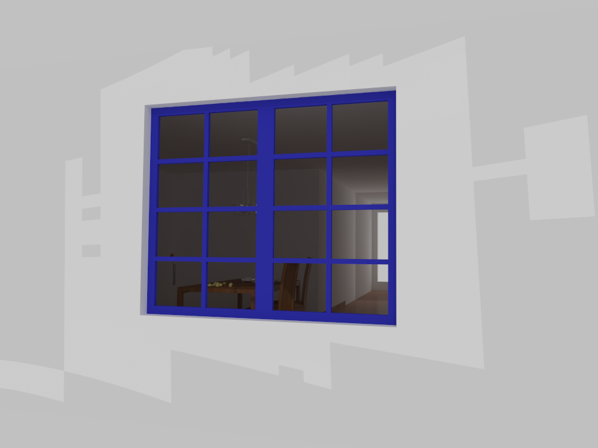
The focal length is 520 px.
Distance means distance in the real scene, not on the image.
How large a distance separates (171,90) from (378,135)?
3097mm

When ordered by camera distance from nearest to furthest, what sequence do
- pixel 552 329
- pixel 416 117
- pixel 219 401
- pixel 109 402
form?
1. pixel 552 329
2. pixel 416 117
3. pixel 219 401
4. pixel 109 402

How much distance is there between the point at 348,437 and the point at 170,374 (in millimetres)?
1215

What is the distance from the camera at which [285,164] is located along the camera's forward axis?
8.20 meters

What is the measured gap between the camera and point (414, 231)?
119 inches

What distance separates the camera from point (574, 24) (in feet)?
9.34

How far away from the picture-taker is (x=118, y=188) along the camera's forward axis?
3570mm

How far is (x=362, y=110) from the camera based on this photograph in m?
4.97

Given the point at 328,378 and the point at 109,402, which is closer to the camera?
the point at 328,378

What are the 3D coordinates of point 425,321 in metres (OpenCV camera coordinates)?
(0.73, 0.56, 2.98)

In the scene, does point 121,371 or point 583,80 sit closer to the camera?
point 583,80

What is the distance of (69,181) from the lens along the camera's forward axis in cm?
368

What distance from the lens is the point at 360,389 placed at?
3.06m

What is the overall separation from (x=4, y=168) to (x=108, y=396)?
1843 millimetres

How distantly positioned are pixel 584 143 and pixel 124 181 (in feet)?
9.35

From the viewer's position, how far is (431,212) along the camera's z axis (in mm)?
3003

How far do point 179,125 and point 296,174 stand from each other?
328 centimetres

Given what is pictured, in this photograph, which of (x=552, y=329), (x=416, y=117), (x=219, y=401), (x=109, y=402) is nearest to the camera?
(x=552, y=329)

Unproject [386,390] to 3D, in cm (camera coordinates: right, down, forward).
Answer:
(51, 97, 302)

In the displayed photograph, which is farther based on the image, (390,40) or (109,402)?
(109,402)

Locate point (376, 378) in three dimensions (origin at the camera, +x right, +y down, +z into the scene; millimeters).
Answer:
(457, 906, 3038)

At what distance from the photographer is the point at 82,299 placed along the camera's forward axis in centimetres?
360

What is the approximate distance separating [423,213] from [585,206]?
85 centimetres
